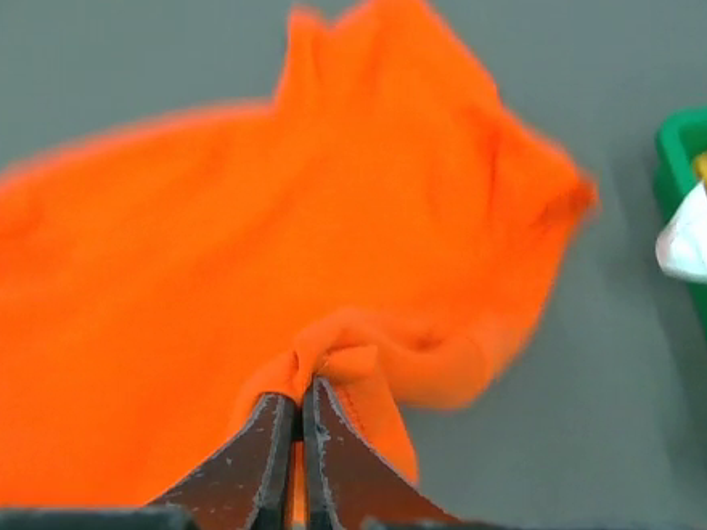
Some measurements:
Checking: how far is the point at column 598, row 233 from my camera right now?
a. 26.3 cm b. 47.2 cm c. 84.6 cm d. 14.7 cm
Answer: b
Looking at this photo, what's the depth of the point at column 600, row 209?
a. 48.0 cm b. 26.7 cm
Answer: a
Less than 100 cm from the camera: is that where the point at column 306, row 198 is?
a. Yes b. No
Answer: a
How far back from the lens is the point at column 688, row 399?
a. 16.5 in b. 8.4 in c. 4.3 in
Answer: a
